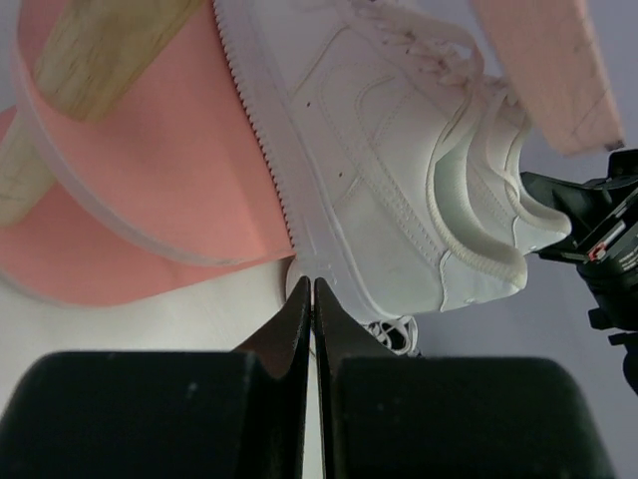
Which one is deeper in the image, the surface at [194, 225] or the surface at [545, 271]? The surface at [545, 271]
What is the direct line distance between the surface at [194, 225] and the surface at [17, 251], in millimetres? 170 millimeters
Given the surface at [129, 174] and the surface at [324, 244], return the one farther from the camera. The surface at [324, 244]
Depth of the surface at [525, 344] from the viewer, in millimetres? 673 millimeters
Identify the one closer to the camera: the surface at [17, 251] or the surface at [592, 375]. The surface at [17, 251]
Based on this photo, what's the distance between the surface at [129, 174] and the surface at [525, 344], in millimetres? 698 millimeters
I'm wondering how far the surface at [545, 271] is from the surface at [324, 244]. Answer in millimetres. 524 millimeters
